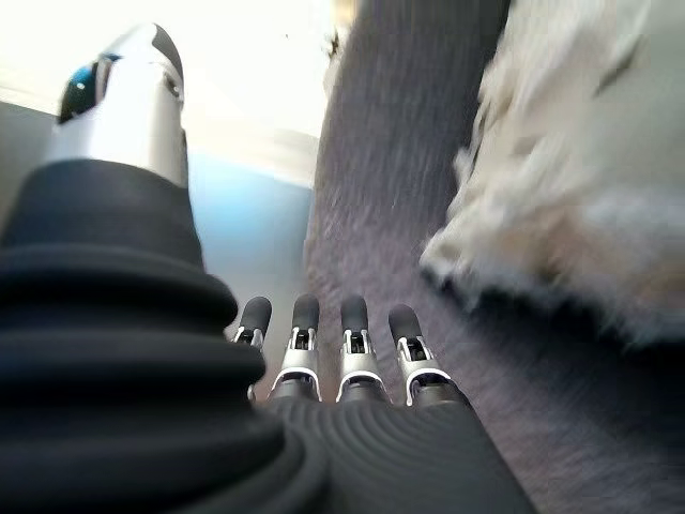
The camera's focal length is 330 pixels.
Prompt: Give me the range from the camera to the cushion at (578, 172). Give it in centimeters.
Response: 19.0cm.

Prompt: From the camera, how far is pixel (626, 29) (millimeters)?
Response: 167mm.

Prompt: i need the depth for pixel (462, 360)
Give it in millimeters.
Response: 265mm.

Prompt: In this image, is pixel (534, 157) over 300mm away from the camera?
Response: No.

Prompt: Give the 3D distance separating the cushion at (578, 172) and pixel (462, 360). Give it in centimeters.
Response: 15.5cm.

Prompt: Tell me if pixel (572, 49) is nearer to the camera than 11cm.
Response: No.

